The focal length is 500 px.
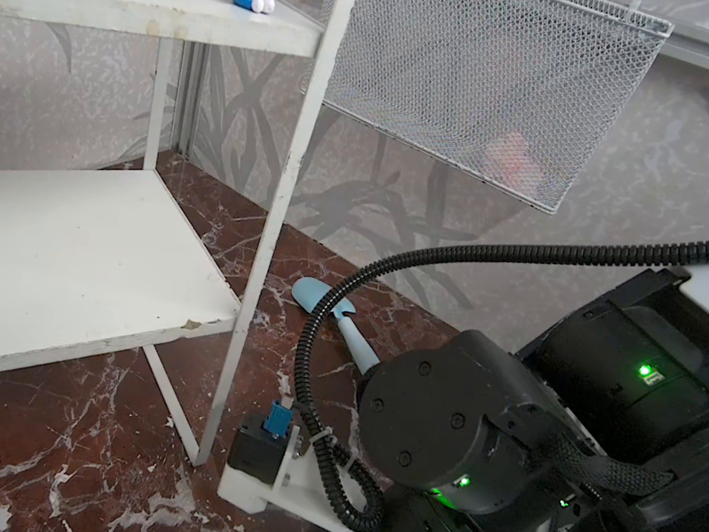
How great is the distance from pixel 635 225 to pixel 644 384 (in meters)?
0.501

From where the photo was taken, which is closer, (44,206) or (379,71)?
(44,206)

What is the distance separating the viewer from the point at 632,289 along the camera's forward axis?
0.266 metres

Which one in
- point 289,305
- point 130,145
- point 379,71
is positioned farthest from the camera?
point 130,145

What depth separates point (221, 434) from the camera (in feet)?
1.472

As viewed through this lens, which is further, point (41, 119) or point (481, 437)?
point (41, 119)

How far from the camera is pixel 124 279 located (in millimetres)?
317

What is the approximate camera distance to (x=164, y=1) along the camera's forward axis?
7.93 inches

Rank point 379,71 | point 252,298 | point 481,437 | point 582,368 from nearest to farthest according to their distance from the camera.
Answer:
point 481,437 < point 582,368 < point 252,298 < point 379,71

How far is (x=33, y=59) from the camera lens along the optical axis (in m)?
0.596

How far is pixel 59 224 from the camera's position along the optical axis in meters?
0.334

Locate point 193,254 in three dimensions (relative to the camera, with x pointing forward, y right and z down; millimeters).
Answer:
(371, -125, -9)

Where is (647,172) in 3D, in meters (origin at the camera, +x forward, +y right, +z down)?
(0.678, 0.321, -0.097)

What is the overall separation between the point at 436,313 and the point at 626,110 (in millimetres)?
337

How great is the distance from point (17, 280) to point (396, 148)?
0.597 meters

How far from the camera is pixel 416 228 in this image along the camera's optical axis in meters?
0.808

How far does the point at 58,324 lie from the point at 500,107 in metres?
0.568

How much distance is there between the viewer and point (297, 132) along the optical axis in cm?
27.1

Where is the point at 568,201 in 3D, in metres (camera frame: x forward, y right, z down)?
(0.721, 0.256, -0.074)

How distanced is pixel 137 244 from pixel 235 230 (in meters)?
0.382

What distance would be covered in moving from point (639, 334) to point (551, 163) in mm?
395

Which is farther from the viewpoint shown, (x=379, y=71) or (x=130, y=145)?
(x=130, y=145)

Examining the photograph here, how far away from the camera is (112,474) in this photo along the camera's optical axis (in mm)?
373
